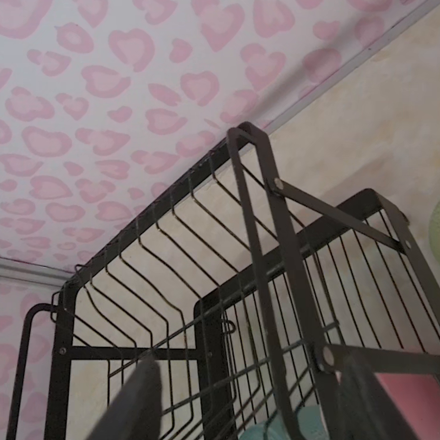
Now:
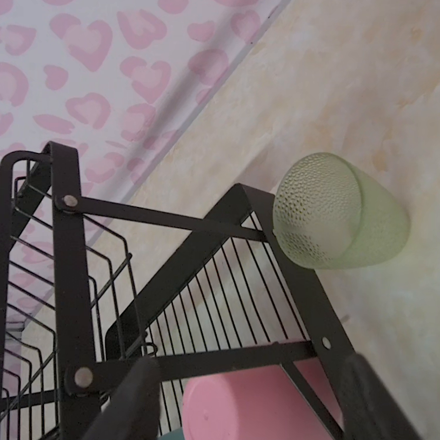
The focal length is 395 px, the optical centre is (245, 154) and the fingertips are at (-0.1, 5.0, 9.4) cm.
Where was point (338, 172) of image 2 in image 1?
out of view
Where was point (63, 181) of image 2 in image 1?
[268, 163]
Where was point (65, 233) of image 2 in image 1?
[279, 214]
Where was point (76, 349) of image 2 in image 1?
[313, 327]
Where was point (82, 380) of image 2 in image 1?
[328, 359]
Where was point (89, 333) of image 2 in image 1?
[316, 315]
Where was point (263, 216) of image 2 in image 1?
[398, 225]
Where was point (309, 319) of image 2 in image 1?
out of view
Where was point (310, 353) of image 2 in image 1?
out of view
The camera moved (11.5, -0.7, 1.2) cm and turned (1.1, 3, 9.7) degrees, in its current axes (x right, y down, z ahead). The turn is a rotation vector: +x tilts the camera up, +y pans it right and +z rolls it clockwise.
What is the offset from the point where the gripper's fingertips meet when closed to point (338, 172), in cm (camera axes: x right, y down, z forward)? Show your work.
Match in image 1: out of view, so can't triangulate
Estimated depth ≈ 27.3 cm
Right of the camera = (x - centre x) · depth / focal length = (338 - 245) · 27.3 / 395 = 6.4 cm
Down from the camera = (y - centre y) · depth / focal length = (172 - 154) · 27.3 / 395 = 1.2 cm
From the fingertips = (right, down, depth) - fingertips = (6.4, 1.2, 27.3) - (-0.1, 5.0, 9.4) = (6.5, -3.8, 17.9) cm
Between the fingers? no
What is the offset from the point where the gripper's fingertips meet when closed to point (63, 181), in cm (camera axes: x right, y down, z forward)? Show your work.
Match in image 1: (268, 163)
Lens distortion: small
Without the rotation = (268, 163) rotated by (-1.1, -3, -9.7) degrees = (249, 168)
Shift in x = 249 - 63 = 186 px
Pixels from centre = 249 - 245 = 4 px
Depth = (focal length · move right - pixels from centre · move ahead) / shift = (395 · 11.5 - 4 · 1.2) / 186 = (4542.5 - 4.8) / 186 = 4537.7 / 186 = 24.4 cm
Right of the camera = (x - centre x) · depth / focal length = (63 - 245) · 24.4 / 395 = -11.2 cm
Down from the camera = (y - centre y) · depth / focal length = (181 - 154) · 24.4 / 395 = 1.7 cm
From the fingertips = (right, down, depth) - fingertips = (-11.2, 1.7, 24.4) - (-0.1, 5.0, 9.4) = (-11.1, -3.3, 15.0) cm
Between the fingers? no
